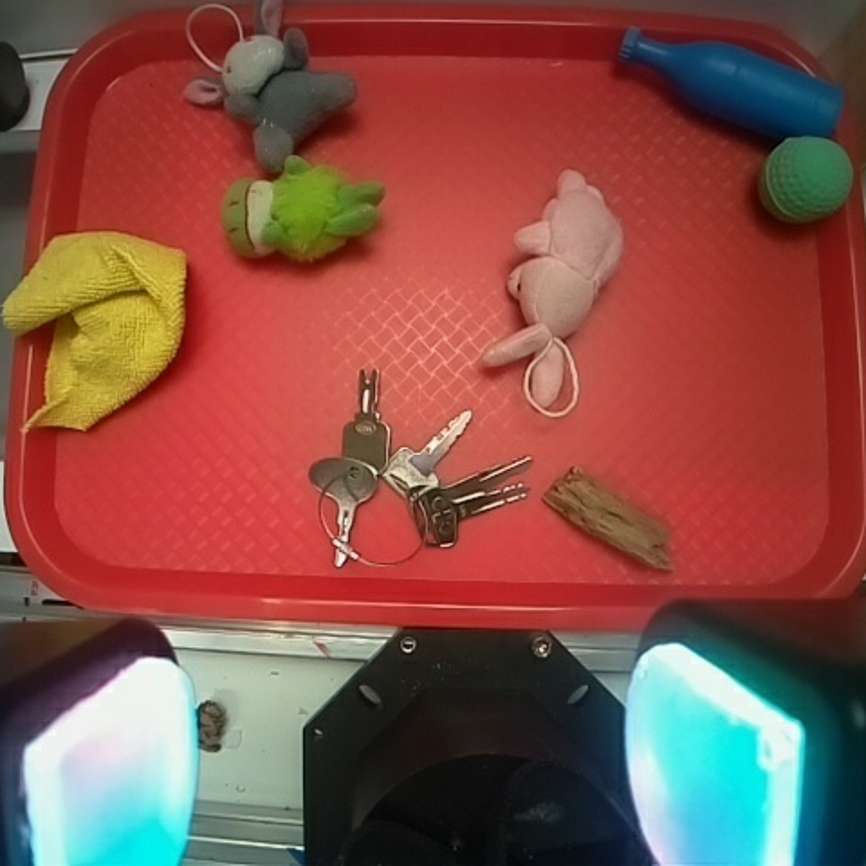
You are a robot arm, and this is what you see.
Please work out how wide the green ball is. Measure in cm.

4.1 cm

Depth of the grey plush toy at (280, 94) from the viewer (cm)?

28.2 cm

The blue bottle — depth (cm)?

27.4 cm

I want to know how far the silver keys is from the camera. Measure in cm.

28.9 cm

